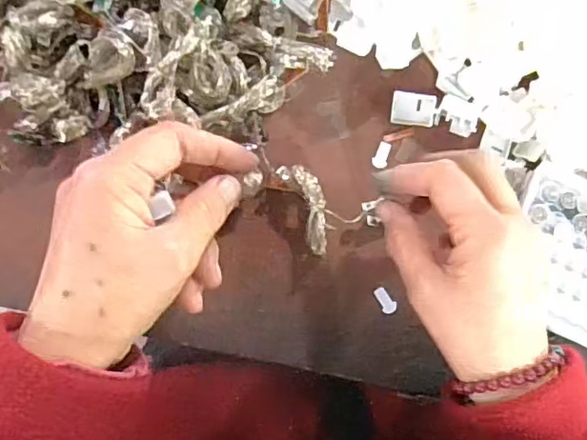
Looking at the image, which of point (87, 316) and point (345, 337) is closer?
point (87, 316)

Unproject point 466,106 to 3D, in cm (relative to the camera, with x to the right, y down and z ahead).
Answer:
(11.4, -7.1, 37.2)

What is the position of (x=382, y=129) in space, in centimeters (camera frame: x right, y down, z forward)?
(6.0, -5.6, 37.4)

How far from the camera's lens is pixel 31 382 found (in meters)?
0.232

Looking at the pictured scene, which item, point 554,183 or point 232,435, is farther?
point 232,435

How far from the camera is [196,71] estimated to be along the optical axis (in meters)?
0.350

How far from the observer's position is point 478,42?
366 millimetres

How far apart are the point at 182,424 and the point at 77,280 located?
22.3 cm

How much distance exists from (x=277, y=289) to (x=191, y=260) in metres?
0.095

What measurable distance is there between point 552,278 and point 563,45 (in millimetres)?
147

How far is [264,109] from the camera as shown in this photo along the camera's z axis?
376mm

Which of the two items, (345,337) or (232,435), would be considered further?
(232,435)

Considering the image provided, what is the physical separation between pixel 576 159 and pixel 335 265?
17.5cm

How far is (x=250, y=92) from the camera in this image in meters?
0.347

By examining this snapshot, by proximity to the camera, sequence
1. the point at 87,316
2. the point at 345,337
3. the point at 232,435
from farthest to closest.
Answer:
the point at 232,435
the point at 345,337
the point at 87,316

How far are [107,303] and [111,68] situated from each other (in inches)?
6.24

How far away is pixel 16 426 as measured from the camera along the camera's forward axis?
0.233 metres

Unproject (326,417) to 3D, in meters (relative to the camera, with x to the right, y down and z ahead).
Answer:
(0.024, 0.146, 0.394)

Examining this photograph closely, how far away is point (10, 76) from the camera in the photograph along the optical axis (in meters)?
0.352

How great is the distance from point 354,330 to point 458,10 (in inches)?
8.20

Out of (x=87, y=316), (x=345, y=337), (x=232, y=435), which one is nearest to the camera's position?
(x=87, y=316)

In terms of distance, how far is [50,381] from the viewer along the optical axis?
0.234 metres

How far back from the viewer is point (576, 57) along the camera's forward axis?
0.360m
